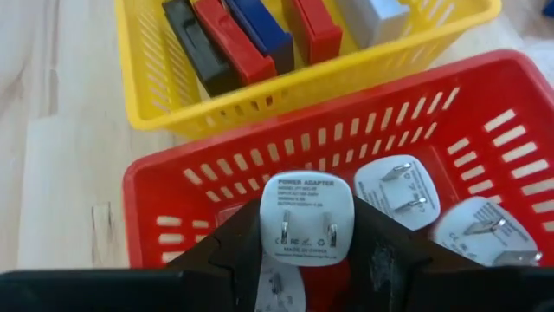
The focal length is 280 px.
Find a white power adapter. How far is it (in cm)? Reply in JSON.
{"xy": [307, 216], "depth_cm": 8.9}
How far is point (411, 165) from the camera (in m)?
0.112
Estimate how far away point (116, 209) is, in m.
0.159
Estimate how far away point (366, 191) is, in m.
0.111
